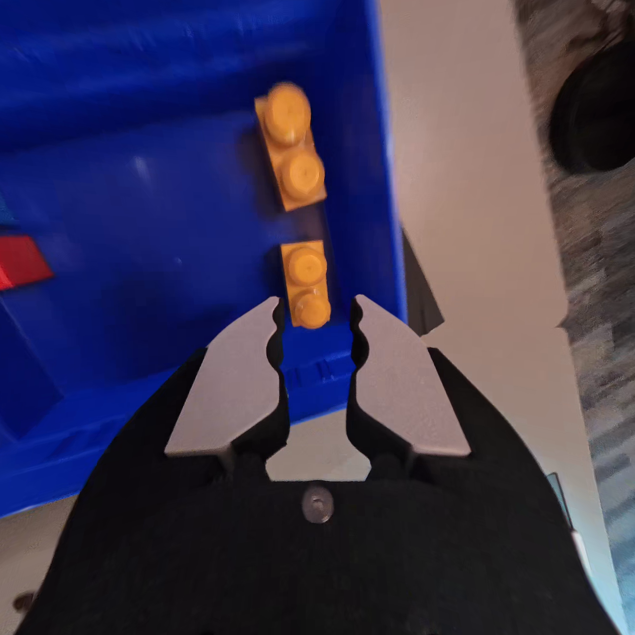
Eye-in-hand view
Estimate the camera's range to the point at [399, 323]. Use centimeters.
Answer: 10.6 cm
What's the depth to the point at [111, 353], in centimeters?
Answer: 23.1 cm
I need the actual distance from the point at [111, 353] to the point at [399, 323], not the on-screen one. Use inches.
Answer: 9.7 in
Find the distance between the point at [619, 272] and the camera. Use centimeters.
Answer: 120.5 cm
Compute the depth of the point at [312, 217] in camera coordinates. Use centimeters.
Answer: 22.7 cm
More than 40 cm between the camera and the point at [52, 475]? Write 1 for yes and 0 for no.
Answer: 0
